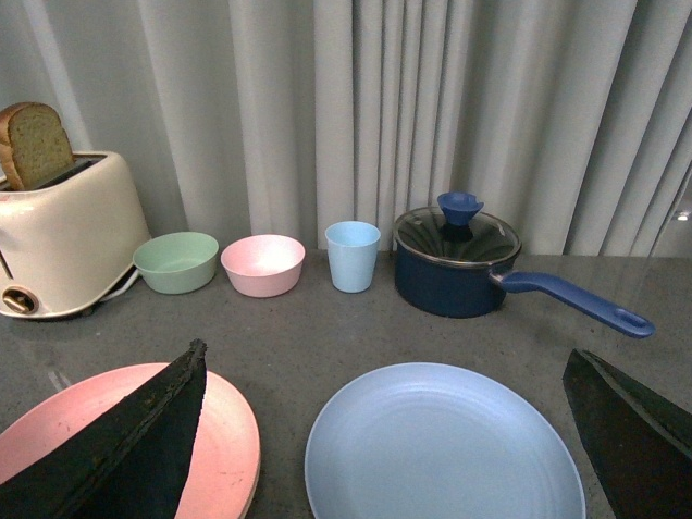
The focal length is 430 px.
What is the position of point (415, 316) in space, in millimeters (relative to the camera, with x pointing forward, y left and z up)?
(573, -91, -75)

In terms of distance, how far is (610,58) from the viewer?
0.569 m

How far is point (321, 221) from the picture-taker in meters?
0.714

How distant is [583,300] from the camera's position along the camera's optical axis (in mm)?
448

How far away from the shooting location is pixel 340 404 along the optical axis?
409mm

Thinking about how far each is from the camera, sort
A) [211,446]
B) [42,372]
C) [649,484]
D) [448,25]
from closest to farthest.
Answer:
[649,484]
[211,446]
[42,372]
[448,25]

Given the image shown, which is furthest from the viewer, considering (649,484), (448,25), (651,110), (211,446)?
(651,110)

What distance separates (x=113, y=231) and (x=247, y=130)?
23.5 centimetres

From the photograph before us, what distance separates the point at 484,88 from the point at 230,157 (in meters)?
0.399

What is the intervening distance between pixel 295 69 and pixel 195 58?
139 mm

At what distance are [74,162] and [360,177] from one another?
16.15 inches

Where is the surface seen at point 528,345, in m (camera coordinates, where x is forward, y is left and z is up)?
(0.525, -0.222, -0.105)

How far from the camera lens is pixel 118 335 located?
532 mm

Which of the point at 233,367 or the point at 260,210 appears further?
the point at 260,210

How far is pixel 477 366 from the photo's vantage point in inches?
19.42

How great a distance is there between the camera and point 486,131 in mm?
650

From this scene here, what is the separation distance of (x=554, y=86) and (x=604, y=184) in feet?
0.564

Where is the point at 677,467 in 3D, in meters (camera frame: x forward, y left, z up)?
(0.070, -0.054, -0.034)

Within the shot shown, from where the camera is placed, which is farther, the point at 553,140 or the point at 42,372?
the point at 553,140

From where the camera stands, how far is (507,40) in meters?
0.582

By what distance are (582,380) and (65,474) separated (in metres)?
0.097

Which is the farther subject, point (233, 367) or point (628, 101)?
point (628, 101)

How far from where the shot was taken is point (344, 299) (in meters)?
0.603
